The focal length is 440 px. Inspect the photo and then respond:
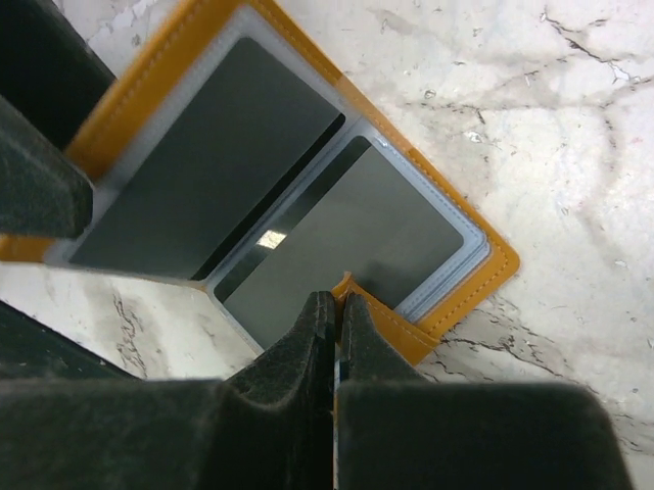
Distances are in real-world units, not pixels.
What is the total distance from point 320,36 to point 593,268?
13.4 cm

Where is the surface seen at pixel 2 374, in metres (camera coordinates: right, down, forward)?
(-0.171, 0.068, 0.244)

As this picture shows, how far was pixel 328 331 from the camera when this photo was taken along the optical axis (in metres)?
0.108

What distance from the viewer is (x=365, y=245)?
0.558 feet

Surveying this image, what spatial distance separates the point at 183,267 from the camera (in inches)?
6.84

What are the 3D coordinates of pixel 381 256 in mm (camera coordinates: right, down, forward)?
(21, 4, 168)

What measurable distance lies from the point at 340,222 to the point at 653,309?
113 mm

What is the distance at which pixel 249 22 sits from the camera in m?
0.112

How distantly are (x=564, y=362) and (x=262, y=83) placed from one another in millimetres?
136

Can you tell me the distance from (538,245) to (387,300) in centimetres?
5.8

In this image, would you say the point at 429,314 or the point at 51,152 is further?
the point at 429,314

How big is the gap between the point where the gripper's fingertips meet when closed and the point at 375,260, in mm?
28

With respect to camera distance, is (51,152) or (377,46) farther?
(377,46)

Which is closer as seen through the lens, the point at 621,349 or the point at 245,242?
the point at 621,349

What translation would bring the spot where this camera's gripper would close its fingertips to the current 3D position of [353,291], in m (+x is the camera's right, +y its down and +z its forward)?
(0.004, -0.004, 0.001)

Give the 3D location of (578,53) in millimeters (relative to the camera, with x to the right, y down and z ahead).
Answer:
(86, -65, 144)

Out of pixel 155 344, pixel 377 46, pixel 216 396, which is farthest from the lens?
pixel 155 344

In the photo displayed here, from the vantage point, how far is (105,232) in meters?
0.134

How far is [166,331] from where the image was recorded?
0.207 meters

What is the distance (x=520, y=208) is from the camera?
0.152 meters

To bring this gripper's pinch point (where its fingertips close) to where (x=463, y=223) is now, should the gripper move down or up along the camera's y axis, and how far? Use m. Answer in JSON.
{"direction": "up", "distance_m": 0.028}

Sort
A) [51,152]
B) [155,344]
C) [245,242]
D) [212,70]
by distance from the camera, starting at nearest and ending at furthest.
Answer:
[51,152]
[212,70]
[245,242]
[155,344]

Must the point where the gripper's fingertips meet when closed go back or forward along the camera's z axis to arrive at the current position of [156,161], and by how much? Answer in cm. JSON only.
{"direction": "back", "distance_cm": 2.2}

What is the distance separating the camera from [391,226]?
0.544 ft

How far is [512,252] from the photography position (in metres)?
0.153

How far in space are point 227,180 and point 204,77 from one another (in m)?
0.040

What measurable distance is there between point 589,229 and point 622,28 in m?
0.067
